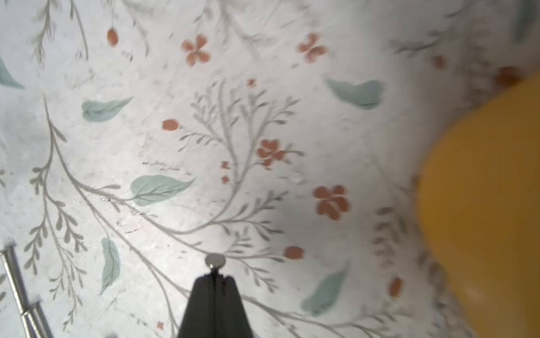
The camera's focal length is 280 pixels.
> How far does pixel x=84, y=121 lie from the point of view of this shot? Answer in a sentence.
The camera is separated from pixel x=84, y=121 by 12.2 centimeters.
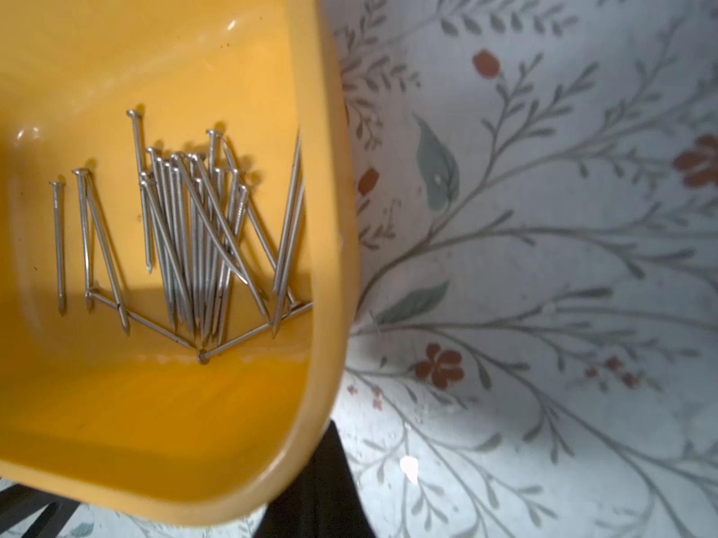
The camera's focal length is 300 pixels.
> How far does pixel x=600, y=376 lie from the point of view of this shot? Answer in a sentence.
The camera is separated from pixel x=600, y=376 by 10.5 centimeters.
